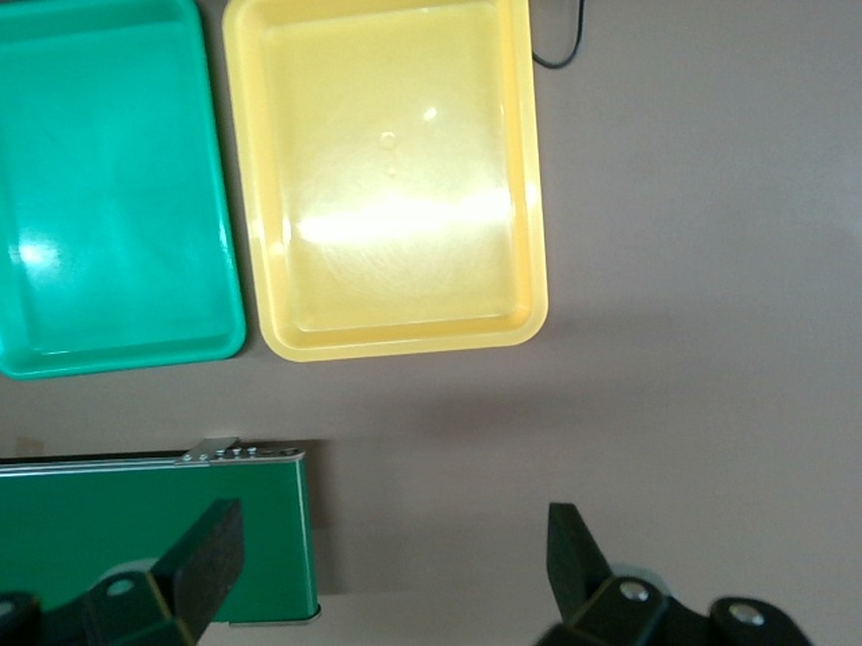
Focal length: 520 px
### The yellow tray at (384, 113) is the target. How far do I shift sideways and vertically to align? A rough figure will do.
0.03m to the left; 0.22m up.

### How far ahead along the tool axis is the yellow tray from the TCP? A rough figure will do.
About 0.34m.

